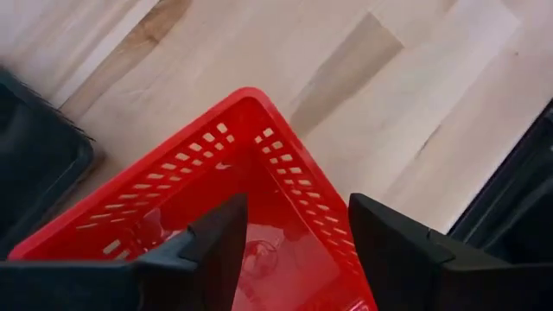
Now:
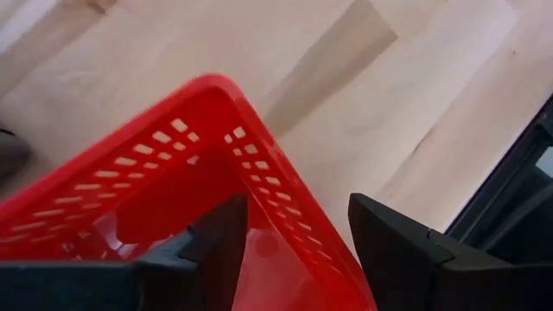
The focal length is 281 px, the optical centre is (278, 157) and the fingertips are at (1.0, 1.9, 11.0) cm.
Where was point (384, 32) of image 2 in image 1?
[391, 43]
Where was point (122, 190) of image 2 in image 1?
[165, 190]
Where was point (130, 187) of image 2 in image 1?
[172, 187]
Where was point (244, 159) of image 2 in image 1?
[272, 159]
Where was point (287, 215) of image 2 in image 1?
[314, 207]
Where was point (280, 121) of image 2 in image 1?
[303, 122]
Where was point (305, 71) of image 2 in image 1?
[323, 79]
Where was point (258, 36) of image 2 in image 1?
[282, 52]
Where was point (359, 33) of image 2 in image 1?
[368, 45]
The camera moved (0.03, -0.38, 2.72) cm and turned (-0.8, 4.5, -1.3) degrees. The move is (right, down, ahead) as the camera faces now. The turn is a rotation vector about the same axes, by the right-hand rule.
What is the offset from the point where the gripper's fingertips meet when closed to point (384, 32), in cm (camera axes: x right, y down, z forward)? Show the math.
Same point in image 1: (391, 43)
Lens distortion: small
With the camera's turn undone = (391, 43) rotated by (0.8, -4.5, 1.3) degrees = (369, 44)
Disparity in x = 369 - 384 = -15 px
Pixels from centre = 369 - 278 = 91 px
Depth = (focal length * move right - pixels from centre * move ahead) / disparity = (281 * 0.03 - 91 * 2.72) / (-15) = (8.43 - 247.52) / (-15) = -239.09 / (-15) = 15.9 cm
Right of the camera = (x - centre x) * depth / focal length = (384 - 278) * 15.9 / 281 = 6.0 cm
Down from the camera = (y - centre y) * depth / focal length = (32 - 157) * 15.9 / 281 = -7.1 cm
Offset = (right, down, depth) - fingertips = (6.0, -7.1, 15.9) - (1.0, 1.9, 11.0) = (5.0, -9.0, 4.9) cm
Between the fingers? no
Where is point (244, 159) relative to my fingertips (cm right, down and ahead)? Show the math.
Same point in image 1: (272, 159)
Lens distortion: small
With the camera's turn undone = (272, 159) rotated by (0.8, -4.5, 1.3) degrees = (250, 155)
Disparity in x = 250 - 244 = 6 px, too small to triangulate
Estimated depth ≈ 12.9 cm
Right of the camera = (x - centre x) * depth / focal length = (244 - 278) * 12.9 / 281 = -1.6 cm
Down from the camera = (y - centre y) * depth / focal length = (159 - 157) * 12.9 / 281 = 0.1 cm
Offset = (right, down, depth) - fingertips = (-1.6, 0.1, 12.9) - (1.0, 1.9, 11.0) = (-2.6, -1.8, 1.9) cm
Between the fingers? no
